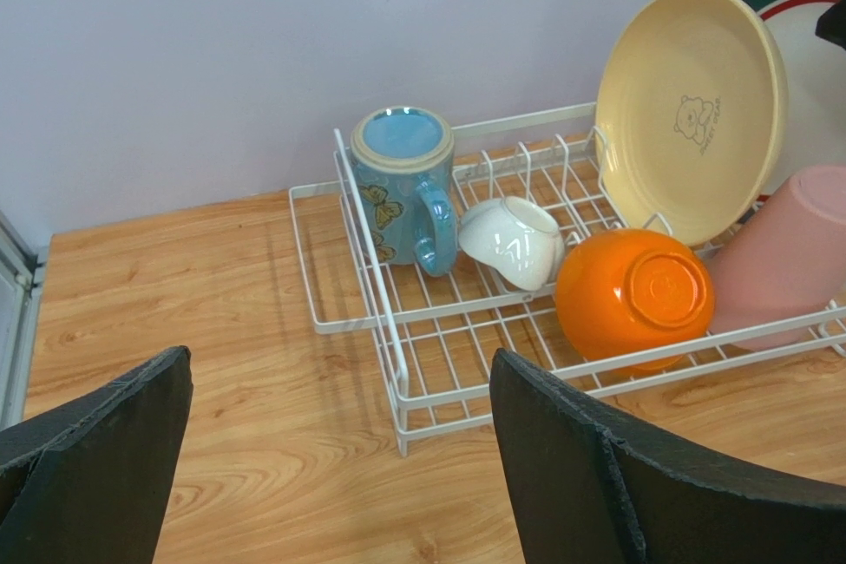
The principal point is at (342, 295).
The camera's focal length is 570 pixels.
Describe the blue mug's position with the gripper's fingertips as the reference point: three values x, y, z in centimetres, camera axes x right, y down, z forward. (4.8, -14.2, 29.9)
How is the pink tumbler positioned relative to the gripper's fingertips? Answer with x, y, z in centimetres, where the camera axes are x right, y down, z forward. (30.6, -3.8, 23.6)
